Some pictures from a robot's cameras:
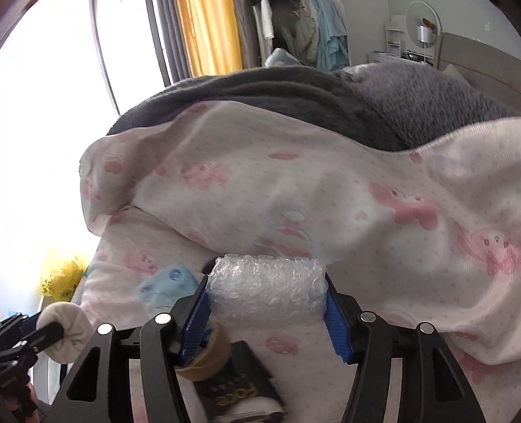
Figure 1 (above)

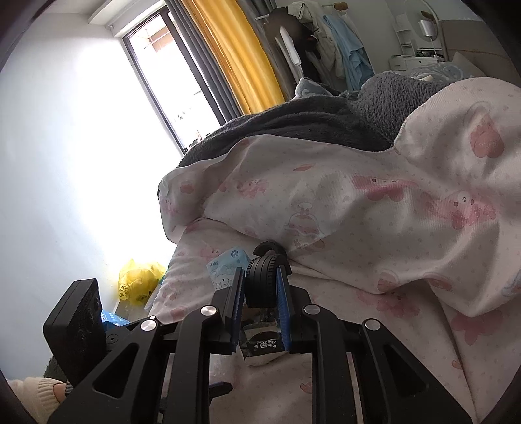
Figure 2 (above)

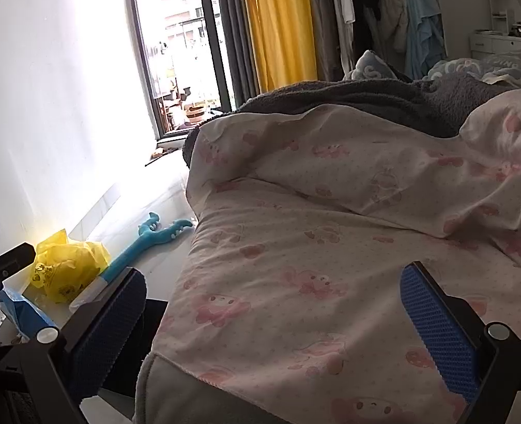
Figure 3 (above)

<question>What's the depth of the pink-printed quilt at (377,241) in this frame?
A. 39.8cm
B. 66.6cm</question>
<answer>A. 39.8cm</answer>
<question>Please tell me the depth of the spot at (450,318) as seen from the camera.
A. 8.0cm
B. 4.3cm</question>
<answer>A. 8.0cm</answer>
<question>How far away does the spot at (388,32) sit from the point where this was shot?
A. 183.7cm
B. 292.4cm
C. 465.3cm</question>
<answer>A. 183.7cm</answer>
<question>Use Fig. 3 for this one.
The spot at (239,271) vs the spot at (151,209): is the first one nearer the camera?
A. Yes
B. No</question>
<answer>A. Yes</answer>
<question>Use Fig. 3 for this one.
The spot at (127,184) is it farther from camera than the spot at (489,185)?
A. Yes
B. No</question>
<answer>A. Yes</answer>
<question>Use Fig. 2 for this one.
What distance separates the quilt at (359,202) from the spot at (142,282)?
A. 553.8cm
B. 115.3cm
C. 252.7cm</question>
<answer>B. 115.3cm</answer>
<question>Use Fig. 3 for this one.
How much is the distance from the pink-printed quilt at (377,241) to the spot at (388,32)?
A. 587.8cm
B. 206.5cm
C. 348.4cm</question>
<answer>B. 206.5cm</answer>
